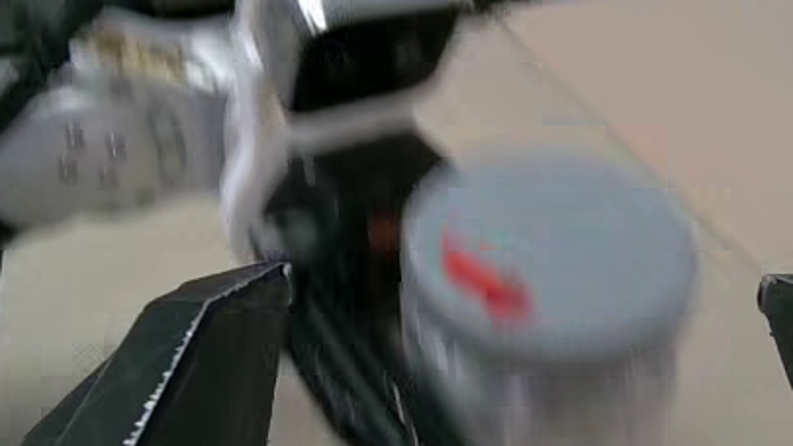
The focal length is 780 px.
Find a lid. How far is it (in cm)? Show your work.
Pixel: (547, 257)
Endpoints: (404, 258), (694, 258)
Size in pixels = 694 − 404 = 290 px
Actual size ≈ 5.0 cm
Depth = focal length × actual size / size in pixels = 780 × 5.0 / 290 = 13.4 cm
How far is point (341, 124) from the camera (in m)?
0.20
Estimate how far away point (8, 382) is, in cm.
35.4
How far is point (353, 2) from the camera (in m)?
0.16
